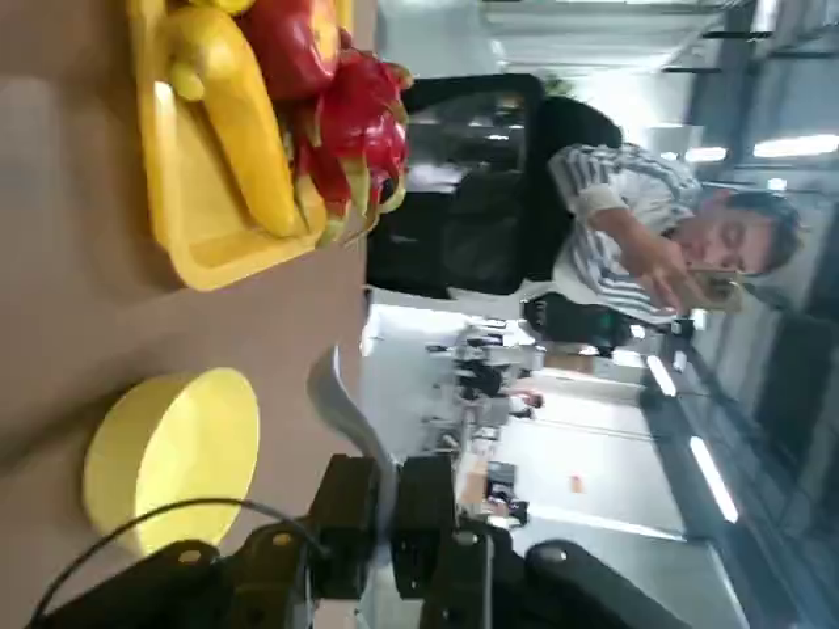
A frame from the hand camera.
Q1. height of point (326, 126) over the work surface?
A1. Roughly 2.4 inches.

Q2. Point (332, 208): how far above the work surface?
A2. Roughly 2.3 inches.

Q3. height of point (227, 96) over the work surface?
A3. Roughly 1.5 inches.

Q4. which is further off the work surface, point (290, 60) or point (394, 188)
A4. Point (394, 188).

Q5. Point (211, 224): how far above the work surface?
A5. Roughly 0.0 inches.

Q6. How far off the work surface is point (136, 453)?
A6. Roughly 1.7 inches.

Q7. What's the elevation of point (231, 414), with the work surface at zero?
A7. Roughly 1.3 inches.

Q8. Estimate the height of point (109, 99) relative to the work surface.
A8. Roughly 0.0 inches.

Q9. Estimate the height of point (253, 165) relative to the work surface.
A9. Roughly 1.2 inches.

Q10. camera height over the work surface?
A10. Roughly 9.0 inches.

